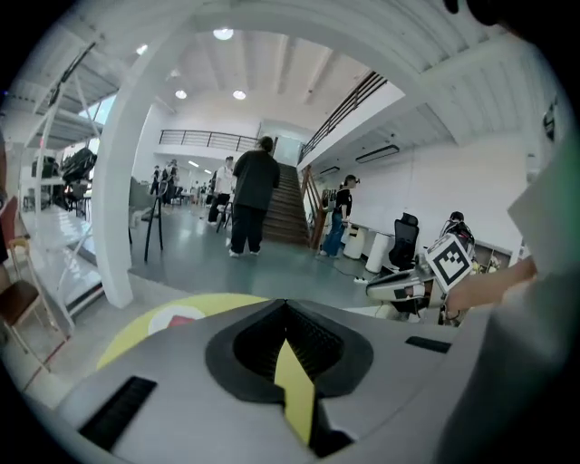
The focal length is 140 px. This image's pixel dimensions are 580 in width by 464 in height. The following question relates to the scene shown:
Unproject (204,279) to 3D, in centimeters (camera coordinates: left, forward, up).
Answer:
(73.0, 107.1, -42.2)

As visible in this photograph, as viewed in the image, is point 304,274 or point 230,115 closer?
point 304,274

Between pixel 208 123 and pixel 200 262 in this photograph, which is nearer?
pixel 200 262

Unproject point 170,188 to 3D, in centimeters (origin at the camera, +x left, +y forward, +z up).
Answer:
(373.4, 352.1, 139.9)

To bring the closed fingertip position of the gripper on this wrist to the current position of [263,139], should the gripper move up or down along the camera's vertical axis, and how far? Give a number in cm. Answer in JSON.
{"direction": "up", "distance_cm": 124.5}

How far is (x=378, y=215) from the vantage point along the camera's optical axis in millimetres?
2640

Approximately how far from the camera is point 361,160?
2.752 meters

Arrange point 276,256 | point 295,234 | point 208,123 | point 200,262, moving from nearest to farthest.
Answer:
point 200,262, point 276,256, point 295,234, point 208,123

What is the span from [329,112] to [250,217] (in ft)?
21.628

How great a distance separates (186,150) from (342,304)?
24.245 feet

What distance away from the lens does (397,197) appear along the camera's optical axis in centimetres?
218.6

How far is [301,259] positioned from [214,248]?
50.33 inches

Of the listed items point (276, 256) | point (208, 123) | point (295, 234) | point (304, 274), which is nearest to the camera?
point (304, 274)

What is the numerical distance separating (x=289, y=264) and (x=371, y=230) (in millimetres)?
1825

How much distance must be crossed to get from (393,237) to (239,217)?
8.123 ft

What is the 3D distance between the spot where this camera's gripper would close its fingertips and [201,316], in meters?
0.342

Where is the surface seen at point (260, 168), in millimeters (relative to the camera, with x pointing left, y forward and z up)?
(313, 1534, 770)

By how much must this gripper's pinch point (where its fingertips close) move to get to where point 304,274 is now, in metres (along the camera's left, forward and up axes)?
(-0.219, 1.534, -0.469)

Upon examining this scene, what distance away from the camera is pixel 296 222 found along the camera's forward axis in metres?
3.301

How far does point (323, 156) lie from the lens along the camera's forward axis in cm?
338.7

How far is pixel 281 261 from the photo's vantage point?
186.0cm

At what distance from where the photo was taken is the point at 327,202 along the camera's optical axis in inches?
102.00

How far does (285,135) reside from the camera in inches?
216.16

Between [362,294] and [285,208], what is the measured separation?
2.710 m

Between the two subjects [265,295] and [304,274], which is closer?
[265,295]

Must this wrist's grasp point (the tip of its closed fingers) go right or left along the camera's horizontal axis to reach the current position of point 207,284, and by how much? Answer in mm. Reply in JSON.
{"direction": "left", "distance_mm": 677}

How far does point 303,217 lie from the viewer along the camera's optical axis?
137.60 inches
